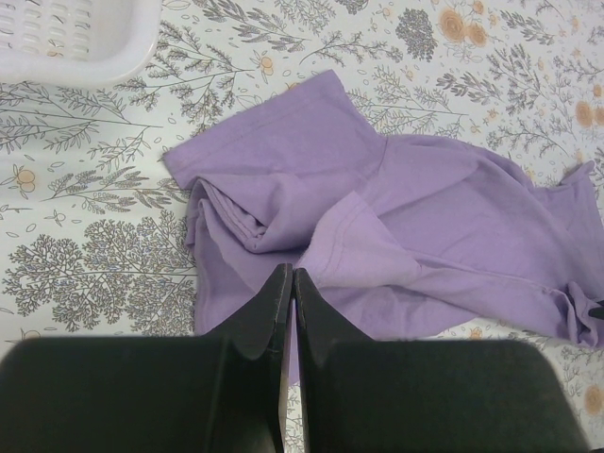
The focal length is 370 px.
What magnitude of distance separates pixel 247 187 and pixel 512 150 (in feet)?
1.189

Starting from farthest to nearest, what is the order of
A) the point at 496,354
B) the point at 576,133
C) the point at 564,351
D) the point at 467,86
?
1. the point at 576,133
2. the point at 564,351
3. the point at 467,86
4. the point at 496,354

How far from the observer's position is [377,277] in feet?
1.035

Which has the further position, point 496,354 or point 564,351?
point 564,351

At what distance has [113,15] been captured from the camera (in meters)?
0.294

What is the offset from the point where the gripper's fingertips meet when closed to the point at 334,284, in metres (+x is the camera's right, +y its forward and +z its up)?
(0.032, 0.139, -0.025)

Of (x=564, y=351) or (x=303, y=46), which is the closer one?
(x=303, y=46)

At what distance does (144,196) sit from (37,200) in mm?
74

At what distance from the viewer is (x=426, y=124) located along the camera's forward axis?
0.415m

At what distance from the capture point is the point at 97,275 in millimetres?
279

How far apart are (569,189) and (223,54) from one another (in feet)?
1.589

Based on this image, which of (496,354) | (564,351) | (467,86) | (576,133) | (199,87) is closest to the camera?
(496,354)

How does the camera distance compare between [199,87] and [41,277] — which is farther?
[199,87]

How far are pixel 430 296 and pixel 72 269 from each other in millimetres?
327

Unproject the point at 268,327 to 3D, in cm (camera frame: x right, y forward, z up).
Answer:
(-0.6, 8.5, -2.2)

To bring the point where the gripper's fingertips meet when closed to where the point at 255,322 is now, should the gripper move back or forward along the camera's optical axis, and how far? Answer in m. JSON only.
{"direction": "back", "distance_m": 0.061}

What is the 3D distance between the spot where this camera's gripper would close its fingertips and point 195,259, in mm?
174

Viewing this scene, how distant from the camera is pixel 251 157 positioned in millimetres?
328

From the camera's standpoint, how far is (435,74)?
0.427 m

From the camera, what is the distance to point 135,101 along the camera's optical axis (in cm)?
29.8

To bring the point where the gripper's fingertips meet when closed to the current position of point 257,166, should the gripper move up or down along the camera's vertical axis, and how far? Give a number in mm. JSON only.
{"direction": "up", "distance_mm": 74}

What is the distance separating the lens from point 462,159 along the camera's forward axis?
0.405 meters

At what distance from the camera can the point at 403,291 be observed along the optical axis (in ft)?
1.212

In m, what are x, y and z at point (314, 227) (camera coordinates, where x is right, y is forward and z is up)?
(0.017, 0.315, 0.002)

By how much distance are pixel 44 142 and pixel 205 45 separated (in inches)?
6.03

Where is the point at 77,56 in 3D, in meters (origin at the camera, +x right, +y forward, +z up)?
(-0.165, 0.279, 0.133)

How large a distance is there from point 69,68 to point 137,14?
49 millimetres
